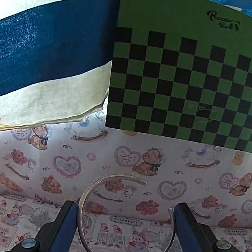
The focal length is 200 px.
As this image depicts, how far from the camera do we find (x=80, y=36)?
139 mm

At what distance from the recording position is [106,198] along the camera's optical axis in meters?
0.238

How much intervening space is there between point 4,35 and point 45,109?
7.6 cm

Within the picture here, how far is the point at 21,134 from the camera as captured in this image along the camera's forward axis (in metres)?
0.214

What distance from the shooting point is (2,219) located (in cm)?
20.6

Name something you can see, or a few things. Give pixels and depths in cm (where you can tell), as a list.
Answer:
- thin silver open bangle (92,242)
- green checkered board (198,75): 15.4 cm
- bear-print backdrop (189,171): 21.6 cm

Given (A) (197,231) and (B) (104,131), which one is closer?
(A) (197,231)

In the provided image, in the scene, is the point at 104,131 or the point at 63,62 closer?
the point at 63,62

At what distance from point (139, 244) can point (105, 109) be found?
164mm

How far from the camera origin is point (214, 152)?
0.204m

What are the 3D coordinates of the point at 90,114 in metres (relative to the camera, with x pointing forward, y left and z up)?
(0.203, 0.036, 0.013)

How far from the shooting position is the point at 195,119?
0.171 metres

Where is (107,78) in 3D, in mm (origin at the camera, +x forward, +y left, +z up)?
(171, 16, 43)

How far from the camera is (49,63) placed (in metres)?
0.142

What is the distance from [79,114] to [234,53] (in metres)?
0.148

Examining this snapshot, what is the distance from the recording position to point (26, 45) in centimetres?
12.6

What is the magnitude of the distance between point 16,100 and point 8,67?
33 mm

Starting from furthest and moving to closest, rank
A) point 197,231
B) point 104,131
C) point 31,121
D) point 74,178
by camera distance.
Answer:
point 74,178, point 104,131, point 31,121, point 197,231
